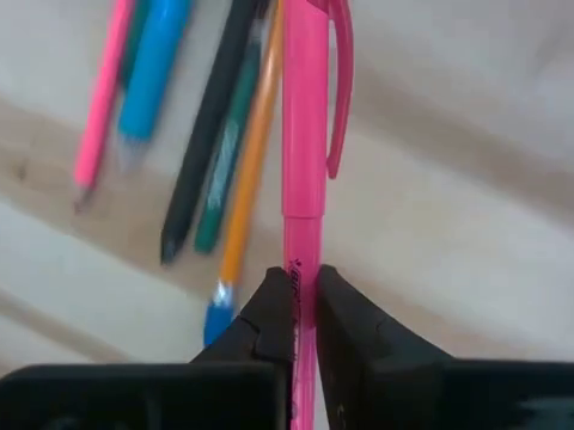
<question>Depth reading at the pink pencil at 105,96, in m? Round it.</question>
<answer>0.15 m</answer>
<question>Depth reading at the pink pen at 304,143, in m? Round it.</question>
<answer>0.10 m</answer>
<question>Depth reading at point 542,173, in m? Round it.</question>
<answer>0.16 m</answer>
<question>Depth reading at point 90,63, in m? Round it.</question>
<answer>0.15 m</answer>
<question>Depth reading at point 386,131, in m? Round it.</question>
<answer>0.16 m</answer>
